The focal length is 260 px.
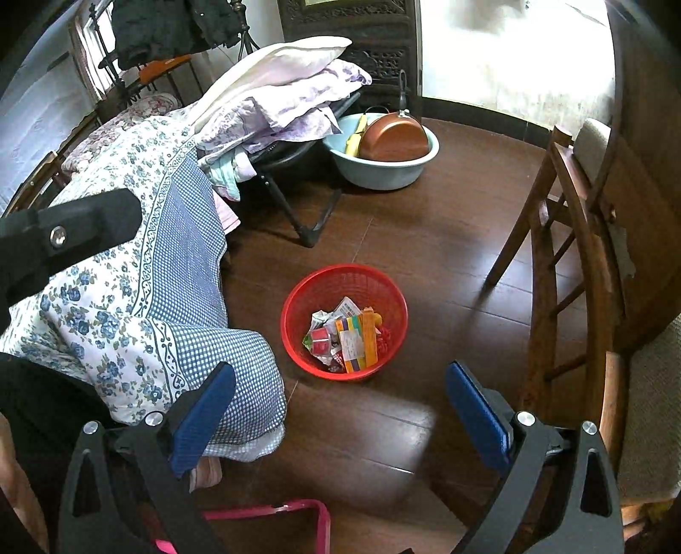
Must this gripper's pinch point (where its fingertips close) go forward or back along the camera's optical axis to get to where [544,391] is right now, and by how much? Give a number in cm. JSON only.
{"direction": "forward", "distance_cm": 7.4}

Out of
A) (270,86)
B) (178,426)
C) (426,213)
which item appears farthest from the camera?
(426,213)

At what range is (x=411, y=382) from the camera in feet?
1.703

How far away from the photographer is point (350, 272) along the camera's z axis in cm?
47.9

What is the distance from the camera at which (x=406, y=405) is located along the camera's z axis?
496 millimetres

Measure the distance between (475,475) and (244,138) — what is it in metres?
0.838

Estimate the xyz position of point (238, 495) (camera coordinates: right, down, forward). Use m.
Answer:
(-0.229, 0.457, 0.420)

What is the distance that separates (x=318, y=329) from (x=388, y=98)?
1.029 meters

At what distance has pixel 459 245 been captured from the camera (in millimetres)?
681

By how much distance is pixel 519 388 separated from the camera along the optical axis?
46.3 cm

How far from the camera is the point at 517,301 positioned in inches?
22.44

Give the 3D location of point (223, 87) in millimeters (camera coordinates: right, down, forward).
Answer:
(-260, -449, 405)

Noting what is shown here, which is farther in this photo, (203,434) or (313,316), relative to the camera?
(313,316)

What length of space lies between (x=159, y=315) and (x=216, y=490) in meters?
0.458

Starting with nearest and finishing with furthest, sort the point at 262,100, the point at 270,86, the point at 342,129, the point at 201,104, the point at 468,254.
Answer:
the point at 262,100, the point at 270,86, the point at 201,104, the point at 468,254, the point at 342,129

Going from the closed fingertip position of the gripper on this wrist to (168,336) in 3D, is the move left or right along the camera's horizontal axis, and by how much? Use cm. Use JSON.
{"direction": "left", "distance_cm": 18.5}

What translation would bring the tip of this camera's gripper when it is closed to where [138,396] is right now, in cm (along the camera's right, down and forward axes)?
(-19.1, 6.2, 4.7)

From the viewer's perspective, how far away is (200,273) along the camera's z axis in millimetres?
461

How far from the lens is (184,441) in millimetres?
63

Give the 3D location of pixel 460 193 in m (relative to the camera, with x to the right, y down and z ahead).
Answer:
(0.408, -0.332, 0.791)

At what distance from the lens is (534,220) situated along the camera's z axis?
1.153 feet

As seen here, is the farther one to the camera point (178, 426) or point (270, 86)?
point (270, 86)

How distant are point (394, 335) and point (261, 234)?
0.565 meters

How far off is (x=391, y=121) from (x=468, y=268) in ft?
1.553

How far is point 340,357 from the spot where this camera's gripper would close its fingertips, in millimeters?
342

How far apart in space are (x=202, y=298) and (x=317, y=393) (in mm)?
308

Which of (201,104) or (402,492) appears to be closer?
(402,492)
